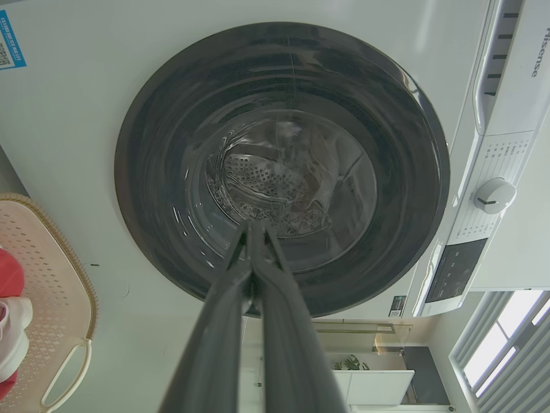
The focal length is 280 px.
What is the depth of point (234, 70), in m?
0.317
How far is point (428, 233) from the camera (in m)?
0.390
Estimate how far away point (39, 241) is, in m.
0.394
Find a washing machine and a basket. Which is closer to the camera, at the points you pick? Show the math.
Washing machine: pixel (332, 118), depth ≈ 35.3 cm
Basket: pixel (27, 236), depth ≈ 39.0 cm
Comparison: 35.3 < 39.0
Closer: washing machine
